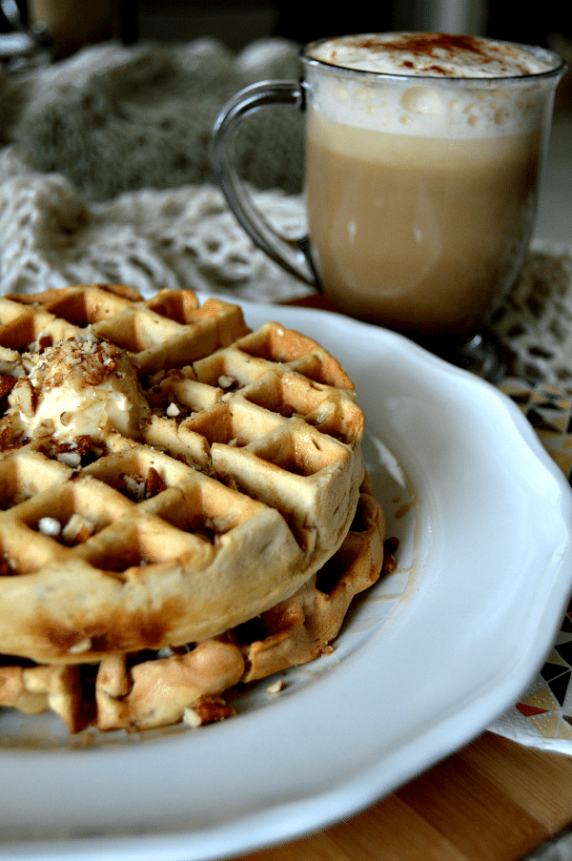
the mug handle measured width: 42 mm
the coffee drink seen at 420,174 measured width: 76 mm
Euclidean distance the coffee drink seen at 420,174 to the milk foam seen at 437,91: 28 mm
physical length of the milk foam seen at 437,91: 73 mm
